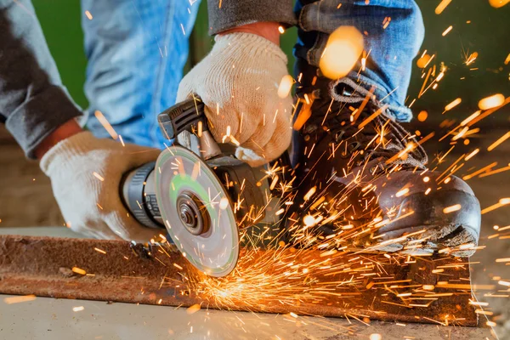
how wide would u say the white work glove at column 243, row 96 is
118 millimeters
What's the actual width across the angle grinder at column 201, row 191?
135 millimeters
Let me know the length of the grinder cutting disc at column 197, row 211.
122 millimeters
